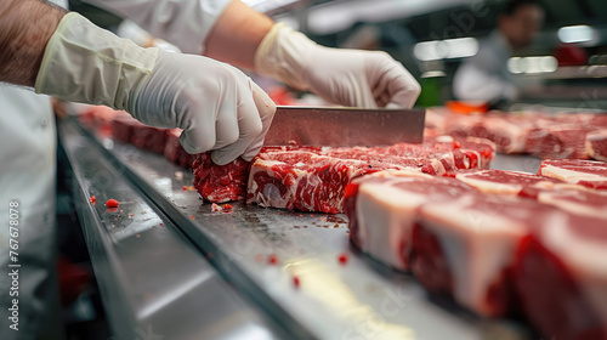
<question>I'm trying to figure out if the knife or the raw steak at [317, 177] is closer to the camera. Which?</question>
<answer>The raw steak.</answer>
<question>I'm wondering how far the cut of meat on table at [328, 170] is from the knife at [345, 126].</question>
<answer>0.124 m.</answer>
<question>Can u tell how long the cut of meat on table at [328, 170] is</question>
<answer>0.259 m.</answer>
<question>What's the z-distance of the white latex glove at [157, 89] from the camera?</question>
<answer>0.404 m.</answer>
